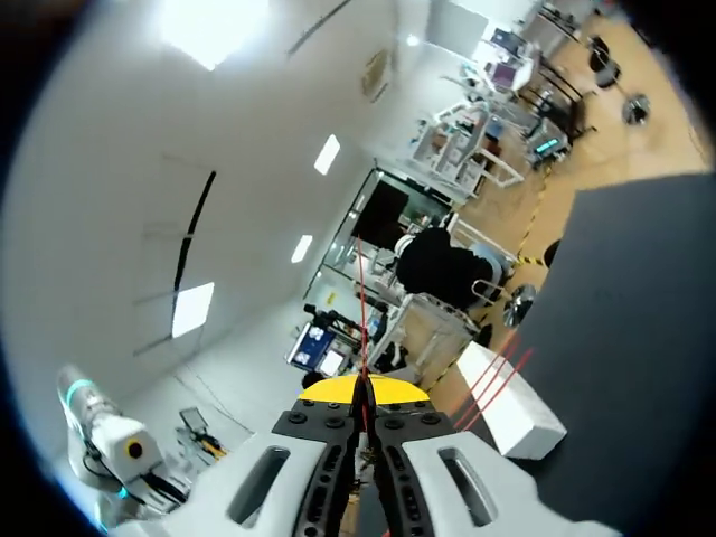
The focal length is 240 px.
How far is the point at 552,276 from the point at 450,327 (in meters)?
1.707

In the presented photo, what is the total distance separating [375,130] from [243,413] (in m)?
5.412

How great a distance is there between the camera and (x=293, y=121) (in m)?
2.120

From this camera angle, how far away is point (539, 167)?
189.6cm

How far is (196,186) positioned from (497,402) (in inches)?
83.30

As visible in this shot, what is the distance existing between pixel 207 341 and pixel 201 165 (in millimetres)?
2497

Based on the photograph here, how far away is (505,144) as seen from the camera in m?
3.263

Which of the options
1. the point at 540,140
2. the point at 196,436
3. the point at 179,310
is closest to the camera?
the point at 196,436

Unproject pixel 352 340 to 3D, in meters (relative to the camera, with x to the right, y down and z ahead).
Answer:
(-0.160, 0.938, 3.232)

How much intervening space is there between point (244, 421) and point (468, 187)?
5179mm

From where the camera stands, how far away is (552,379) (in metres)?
0.290

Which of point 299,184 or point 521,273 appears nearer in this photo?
point 521,273

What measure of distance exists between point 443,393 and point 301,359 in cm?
160.3

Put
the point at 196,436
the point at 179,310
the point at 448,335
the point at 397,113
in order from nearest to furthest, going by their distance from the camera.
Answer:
the point at 196,436
the point at 179,310
the point at 448,335
the point at 397,113

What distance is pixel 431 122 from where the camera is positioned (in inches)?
153.88

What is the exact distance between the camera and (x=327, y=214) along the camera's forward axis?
506.8 centimetres

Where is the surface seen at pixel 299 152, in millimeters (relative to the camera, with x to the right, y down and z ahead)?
(-834, -1556, 2663)

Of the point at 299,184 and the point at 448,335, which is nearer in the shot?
the point at 448,335

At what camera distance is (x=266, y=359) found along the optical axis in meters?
3.353

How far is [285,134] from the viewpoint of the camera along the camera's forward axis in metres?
2.172

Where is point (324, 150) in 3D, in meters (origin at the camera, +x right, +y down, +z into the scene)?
(-0.612, -1.921, 3.281)

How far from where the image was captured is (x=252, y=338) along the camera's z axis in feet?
11.939
